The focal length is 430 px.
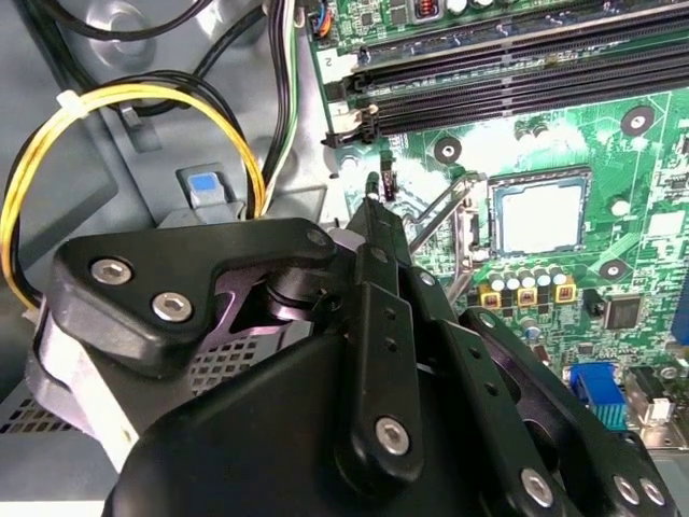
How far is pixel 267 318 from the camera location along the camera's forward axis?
11.2cm

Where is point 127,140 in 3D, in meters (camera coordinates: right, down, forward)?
(-0.106, -0.056, 0.208)

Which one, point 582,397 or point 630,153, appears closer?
point 630,153

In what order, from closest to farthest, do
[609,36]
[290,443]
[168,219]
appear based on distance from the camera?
[290,443] → [609,36] → [168,219]

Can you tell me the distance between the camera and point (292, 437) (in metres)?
0.064

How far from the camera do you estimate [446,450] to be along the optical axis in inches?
3.00

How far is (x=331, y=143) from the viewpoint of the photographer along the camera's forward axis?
0.177m

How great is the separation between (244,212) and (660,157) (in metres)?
0.183

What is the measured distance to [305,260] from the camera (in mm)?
107

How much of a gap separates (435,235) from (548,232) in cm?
5.1

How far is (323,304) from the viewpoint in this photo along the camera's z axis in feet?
0.365

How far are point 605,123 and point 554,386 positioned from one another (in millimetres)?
123

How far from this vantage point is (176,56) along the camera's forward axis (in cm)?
18.4

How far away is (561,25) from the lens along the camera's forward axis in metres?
0.130

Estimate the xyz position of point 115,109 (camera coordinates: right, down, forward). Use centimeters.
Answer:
(-10.6, -6.8, 19.6)

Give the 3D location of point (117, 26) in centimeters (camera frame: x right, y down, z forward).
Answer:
(-9.6, -9.8, 18.0)

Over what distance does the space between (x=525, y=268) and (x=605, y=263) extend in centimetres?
3.8

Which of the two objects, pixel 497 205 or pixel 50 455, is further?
pixel 497 205

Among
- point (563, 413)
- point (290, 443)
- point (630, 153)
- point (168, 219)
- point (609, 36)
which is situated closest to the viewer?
point (290, 443)

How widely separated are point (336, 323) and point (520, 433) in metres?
0.044

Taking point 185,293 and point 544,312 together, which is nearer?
point 185,293

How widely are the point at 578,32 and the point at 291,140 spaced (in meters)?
0.115

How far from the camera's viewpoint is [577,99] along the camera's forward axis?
164 mm
